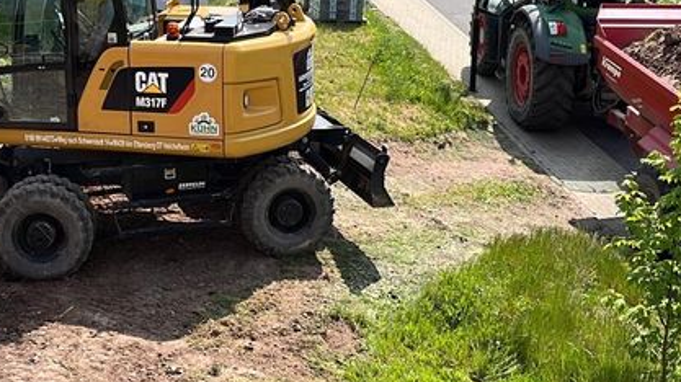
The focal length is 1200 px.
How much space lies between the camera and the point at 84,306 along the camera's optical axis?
361 inches

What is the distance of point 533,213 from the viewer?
12.9 meters

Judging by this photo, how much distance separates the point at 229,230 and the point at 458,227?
241 cm

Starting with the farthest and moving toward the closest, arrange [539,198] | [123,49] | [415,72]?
[415,72]
[539,198]
[123,49]

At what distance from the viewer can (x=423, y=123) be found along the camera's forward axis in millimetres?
15468

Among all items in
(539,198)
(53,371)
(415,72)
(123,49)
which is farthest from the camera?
(415,72)

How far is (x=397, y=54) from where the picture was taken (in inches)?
731

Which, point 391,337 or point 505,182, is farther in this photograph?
point 505,182

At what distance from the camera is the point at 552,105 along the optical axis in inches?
610

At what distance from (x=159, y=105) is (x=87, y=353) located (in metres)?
2.34

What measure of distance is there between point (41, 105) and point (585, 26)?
8.16m

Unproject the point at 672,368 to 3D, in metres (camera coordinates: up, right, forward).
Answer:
(-1.20, 2.25, 8.55)

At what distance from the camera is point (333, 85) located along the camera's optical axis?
652 inches

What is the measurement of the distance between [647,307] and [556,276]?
1.84 m

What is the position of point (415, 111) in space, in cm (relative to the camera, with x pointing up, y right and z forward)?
(104, 97, 1580)

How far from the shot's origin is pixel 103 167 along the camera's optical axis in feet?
33.0

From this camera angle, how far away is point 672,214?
8.50 metres

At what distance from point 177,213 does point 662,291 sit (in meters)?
4.62

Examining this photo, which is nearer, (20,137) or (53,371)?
(53,371)

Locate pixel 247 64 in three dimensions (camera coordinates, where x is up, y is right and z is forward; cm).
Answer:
(102, -75, 965)

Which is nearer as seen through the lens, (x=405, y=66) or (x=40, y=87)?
(x=40, y=87)

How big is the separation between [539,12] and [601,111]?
4.96 ft

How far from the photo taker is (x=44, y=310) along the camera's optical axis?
903 centimetres
